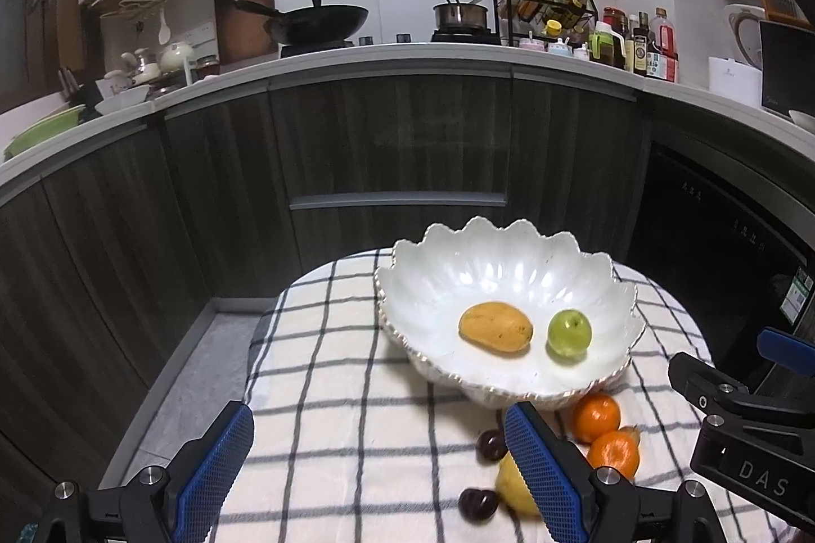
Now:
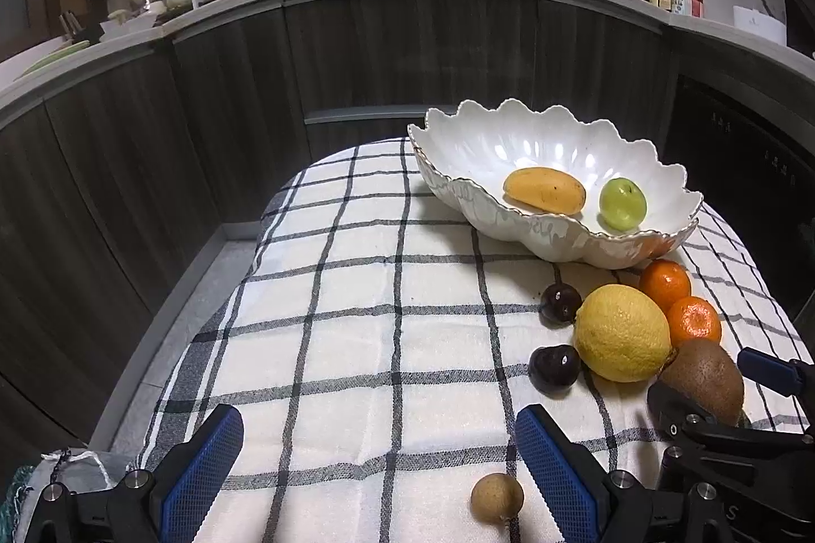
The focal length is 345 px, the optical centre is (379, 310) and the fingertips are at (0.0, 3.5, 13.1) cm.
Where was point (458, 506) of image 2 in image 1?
out of view
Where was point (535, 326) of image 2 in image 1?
[470, 464]
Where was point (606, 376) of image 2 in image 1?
[521, 509]
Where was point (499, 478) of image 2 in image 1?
out of view
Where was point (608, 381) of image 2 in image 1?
[524, 513]
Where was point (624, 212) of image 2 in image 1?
[568, 345]
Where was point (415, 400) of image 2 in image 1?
[371, 526]
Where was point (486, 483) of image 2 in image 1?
out of view
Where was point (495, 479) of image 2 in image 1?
out of view
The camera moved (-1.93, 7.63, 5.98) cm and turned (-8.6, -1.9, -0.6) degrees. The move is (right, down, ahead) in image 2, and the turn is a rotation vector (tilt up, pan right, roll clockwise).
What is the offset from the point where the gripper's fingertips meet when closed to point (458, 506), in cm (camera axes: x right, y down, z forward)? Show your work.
In image 1: out of view, so can't triangulate
Estimated depth ≈ 13.7 cm
Right of the camera ≈ 3.6 cm
Down from the camera ≈ 9.0 cm
From the fingertips = (right, down, depth) − fingertips = (3.6, 9.0, 13.7) − (0.0, 3.5, 13.1) = (3.6, 5.5, 0.6) cm
Would the fingertips close on that exact spot? no
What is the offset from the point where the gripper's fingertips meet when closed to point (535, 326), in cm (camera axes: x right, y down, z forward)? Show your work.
In image 1: (470, 464)
Lens distortion: too large to triangulate
Estimated depth ≈ 20.7 cm
Right of the camera ≈ 10.1 cm
Down from the camera ≈ 1.0 cm
From the fingertips = (right, down, depth) − fingertips = (10.1, 1.0, 20.7) − (0.0, 3.5, 13.1) = (10.1, -2.5, 7.6) cm
Would the fingertips close on that exact spot? no
